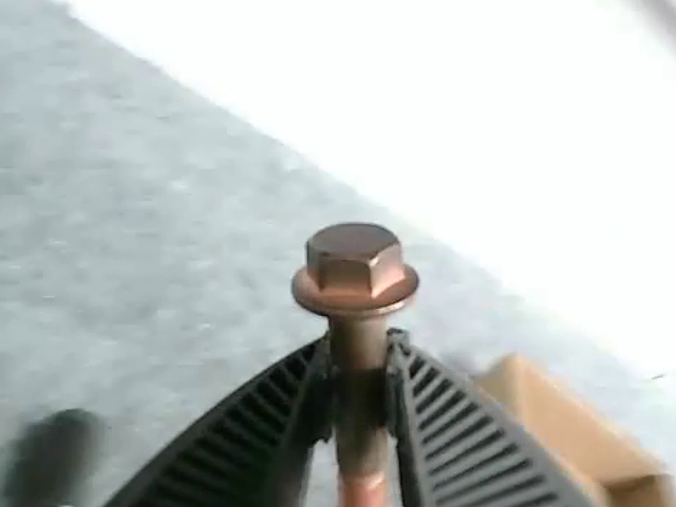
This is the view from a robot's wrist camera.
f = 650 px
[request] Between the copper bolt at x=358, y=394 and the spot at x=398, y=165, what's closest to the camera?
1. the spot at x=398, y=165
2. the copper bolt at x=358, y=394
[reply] 2.
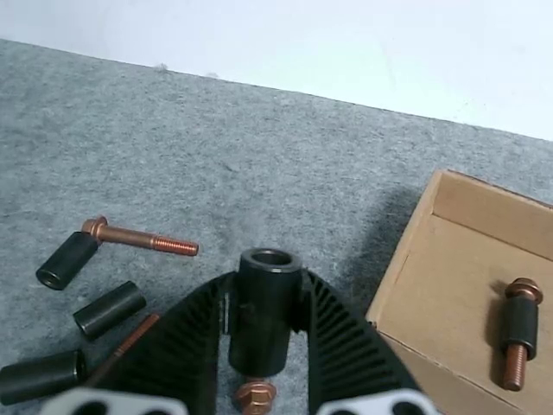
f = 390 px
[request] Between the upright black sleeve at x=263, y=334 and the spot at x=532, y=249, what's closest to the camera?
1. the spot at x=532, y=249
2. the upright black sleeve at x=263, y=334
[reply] 2.
